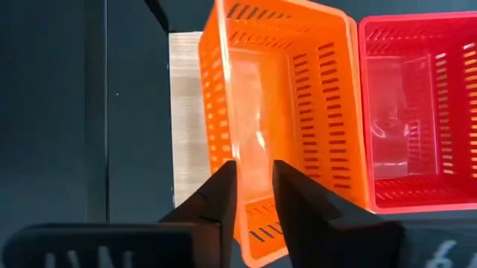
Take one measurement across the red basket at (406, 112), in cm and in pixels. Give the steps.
Physical span ≈ 16.1 cm
Edges: (416, 14), (424, 211)
Apparent span = √((424 − 416)² + (211 − 14)²) = 197 px
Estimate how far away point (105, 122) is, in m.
0.30
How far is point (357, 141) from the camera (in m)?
0.19
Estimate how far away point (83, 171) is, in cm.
29.5
